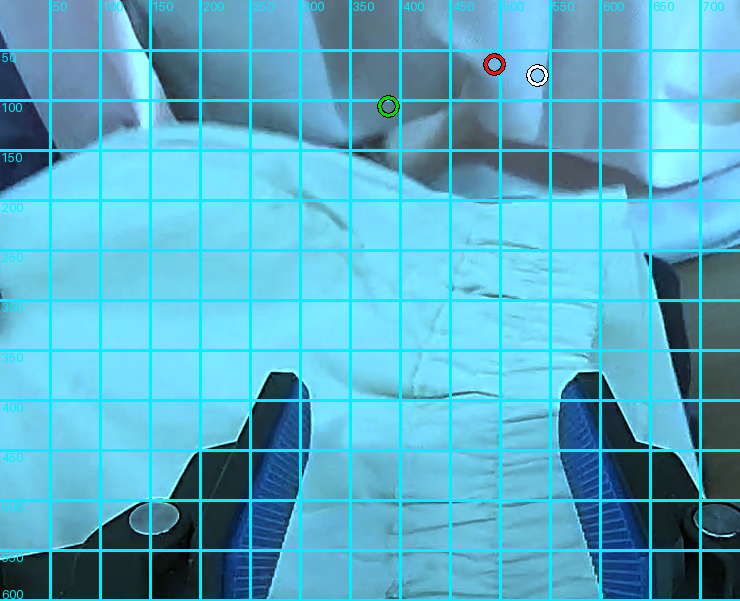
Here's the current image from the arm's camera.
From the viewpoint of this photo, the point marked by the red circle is 30.8 cm away.
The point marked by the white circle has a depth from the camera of 31.3 cm.
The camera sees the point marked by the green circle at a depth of 35.7 cm.
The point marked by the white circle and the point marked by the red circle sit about 2.3 cm from each other.
